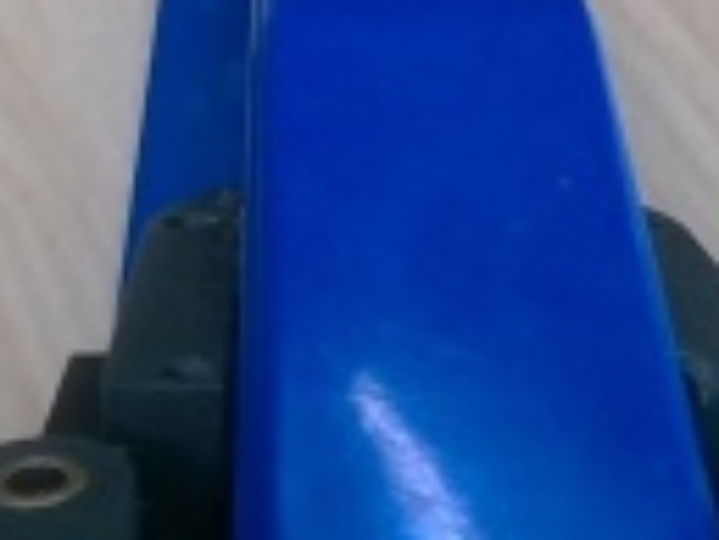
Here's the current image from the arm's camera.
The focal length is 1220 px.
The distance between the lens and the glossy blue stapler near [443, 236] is 3.3 in.
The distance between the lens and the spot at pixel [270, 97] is 3.6 in.
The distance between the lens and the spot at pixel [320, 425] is 2.9 in.
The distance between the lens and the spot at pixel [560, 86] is 3.6 in.
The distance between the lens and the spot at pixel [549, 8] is 3.8 in.
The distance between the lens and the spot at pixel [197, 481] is 3.0 in.
